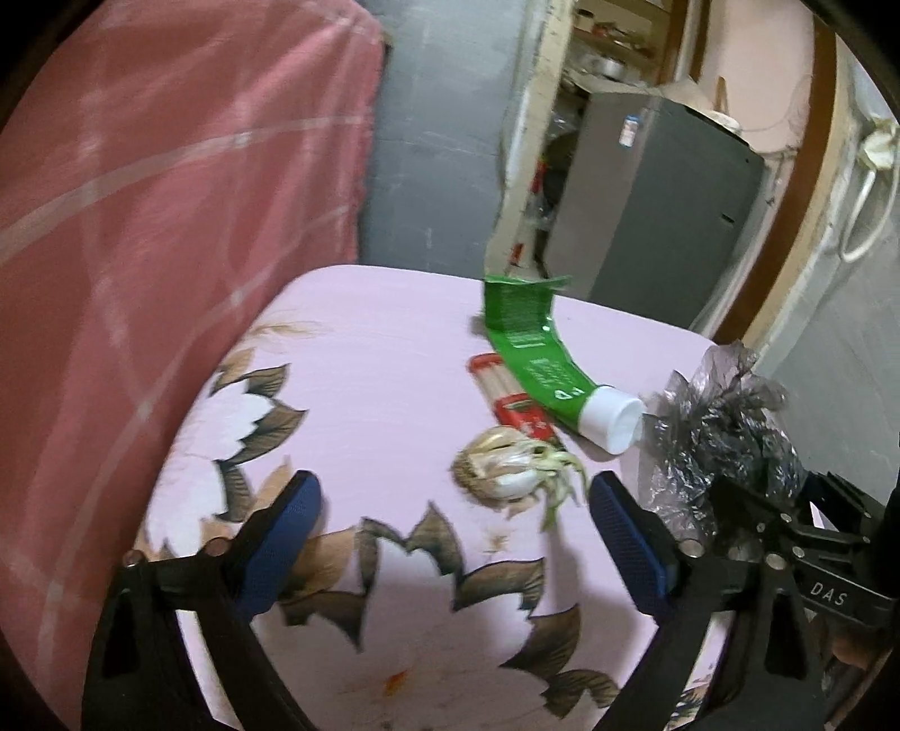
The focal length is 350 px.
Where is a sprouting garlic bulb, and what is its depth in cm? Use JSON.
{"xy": [504, 465], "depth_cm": 13.2}
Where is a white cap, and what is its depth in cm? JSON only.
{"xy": [611, 415], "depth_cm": 15.2}
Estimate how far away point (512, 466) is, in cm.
13.1
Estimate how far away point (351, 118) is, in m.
0.273
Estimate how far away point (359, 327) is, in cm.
21.1
